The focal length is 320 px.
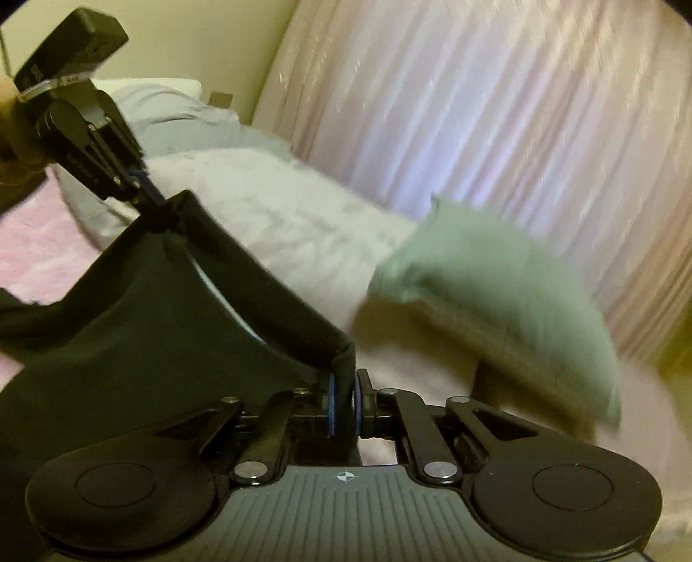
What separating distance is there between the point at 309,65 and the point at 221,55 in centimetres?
47.6

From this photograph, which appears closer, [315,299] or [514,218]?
[315,299]

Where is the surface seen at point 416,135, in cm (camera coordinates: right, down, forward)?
(33.4, -74.0, 126.0)

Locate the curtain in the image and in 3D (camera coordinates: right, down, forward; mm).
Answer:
(476, 108), at (580, -829, 1097)

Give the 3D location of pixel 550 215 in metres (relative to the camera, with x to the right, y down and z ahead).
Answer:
(0.903, -0.371, 1.126)

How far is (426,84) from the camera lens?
1145 mm

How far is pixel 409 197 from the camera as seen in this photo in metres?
1.38

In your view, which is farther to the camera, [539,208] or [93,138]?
[539,208]

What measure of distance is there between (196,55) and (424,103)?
1.14m

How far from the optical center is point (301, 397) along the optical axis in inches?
3.72

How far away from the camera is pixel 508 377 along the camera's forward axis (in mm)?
339

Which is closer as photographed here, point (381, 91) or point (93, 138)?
point (93, 138)

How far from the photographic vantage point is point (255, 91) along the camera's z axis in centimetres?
152.6

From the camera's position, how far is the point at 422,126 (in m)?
1.23

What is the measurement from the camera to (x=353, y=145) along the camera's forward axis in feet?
4.59

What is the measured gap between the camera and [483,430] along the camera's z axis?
0.06m

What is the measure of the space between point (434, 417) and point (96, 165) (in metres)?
0.23

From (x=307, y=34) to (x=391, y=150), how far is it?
0.83m
